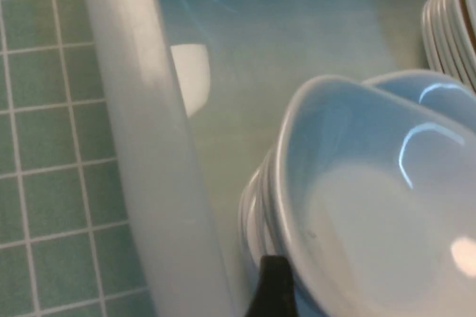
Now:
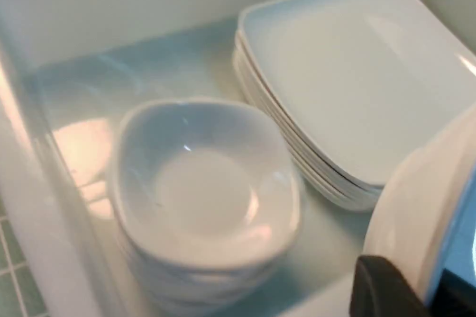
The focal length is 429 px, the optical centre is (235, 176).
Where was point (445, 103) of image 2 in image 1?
out of view
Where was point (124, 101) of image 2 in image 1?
[240, 28]
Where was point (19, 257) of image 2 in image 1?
[94, 216]
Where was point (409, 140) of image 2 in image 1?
out of view
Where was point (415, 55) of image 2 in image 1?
out of view
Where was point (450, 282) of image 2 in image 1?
on the gripper
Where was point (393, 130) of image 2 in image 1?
out of view
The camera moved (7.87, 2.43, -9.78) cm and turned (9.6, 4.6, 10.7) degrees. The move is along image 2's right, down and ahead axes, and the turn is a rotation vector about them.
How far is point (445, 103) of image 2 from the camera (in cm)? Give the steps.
In image 1: out of view, so can't triangulate
Depth ≈ 45.1 cm
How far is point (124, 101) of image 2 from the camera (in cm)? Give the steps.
In image 1: (240, 28)
Lens distortion: small
Without the rotation = (240, 28) rotated by (-9.6, -4.6, -10.7) degrees = (186, 109)
Disparity in x = 186 - 124 = 62 px
Pixels from centre = 186 - 235 = -49 px
Depth = (focal length × move right - pixels from centre × move ahead) / disparity = (429 × 7.87 - (-49) × (-9.78)) / 62 = (3376.23 - 479.22) / 62 = 2897.01 / 62 = 46.7 cm
